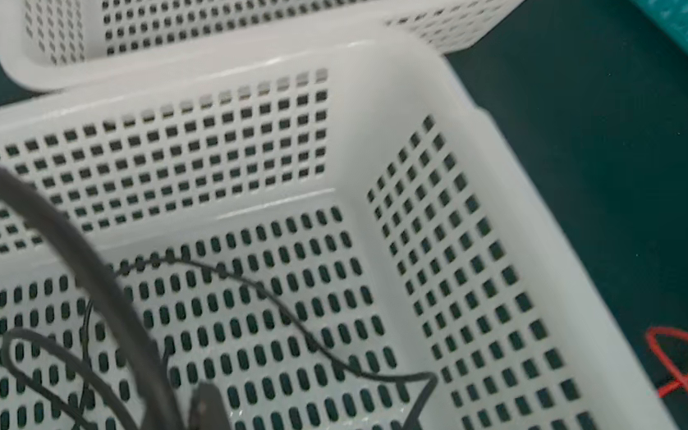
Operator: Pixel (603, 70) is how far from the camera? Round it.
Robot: Pixel (603, 70) sits about 0.43 meters away.
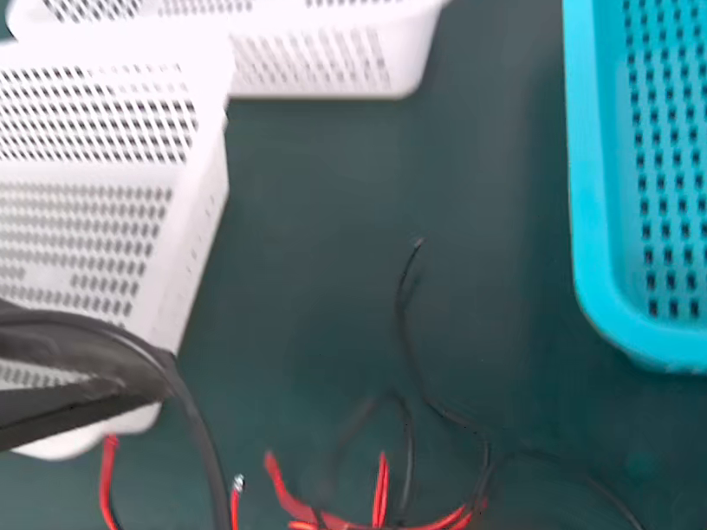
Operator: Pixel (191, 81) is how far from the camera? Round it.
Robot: Pixel (191, 81) sits about 0.39 meters away.
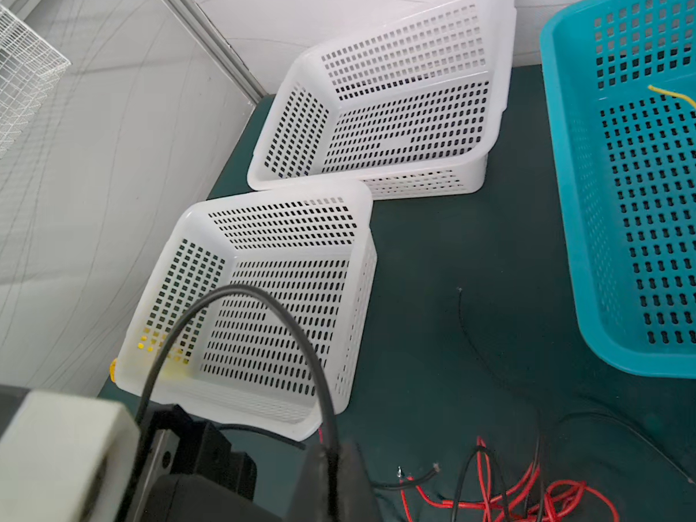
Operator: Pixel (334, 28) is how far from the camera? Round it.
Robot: Pixel (334, 28) sits about 0.63 meters away.
